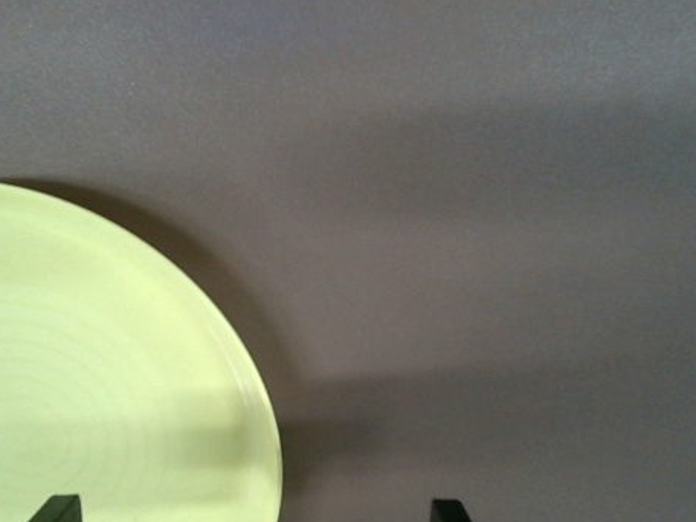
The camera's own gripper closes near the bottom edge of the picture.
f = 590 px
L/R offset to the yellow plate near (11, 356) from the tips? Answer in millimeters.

left 83 millimetres

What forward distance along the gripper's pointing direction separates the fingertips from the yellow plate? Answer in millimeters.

about 33 millimetres

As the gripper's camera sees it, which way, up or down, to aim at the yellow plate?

up

